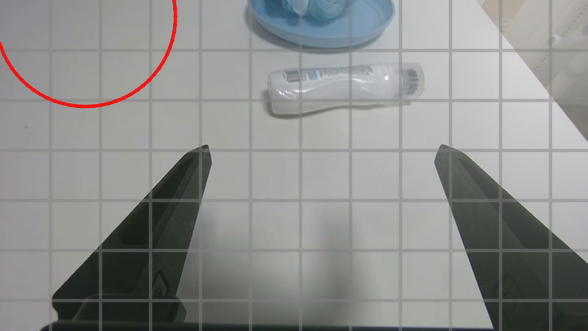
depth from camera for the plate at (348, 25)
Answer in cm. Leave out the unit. 40.5
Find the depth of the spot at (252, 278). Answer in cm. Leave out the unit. 19.9
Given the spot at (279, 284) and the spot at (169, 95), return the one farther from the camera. spot at (169, 95)
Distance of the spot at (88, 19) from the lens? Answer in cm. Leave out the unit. 38.8
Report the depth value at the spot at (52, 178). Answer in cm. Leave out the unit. 23.7
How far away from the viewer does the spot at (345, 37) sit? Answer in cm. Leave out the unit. 35.0
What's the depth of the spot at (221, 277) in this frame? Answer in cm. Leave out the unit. 19.8
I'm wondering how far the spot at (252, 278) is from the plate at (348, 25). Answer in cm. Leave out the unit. 35.3
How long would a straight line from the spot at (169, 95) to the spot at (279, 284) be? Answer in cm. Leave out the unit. 22.1
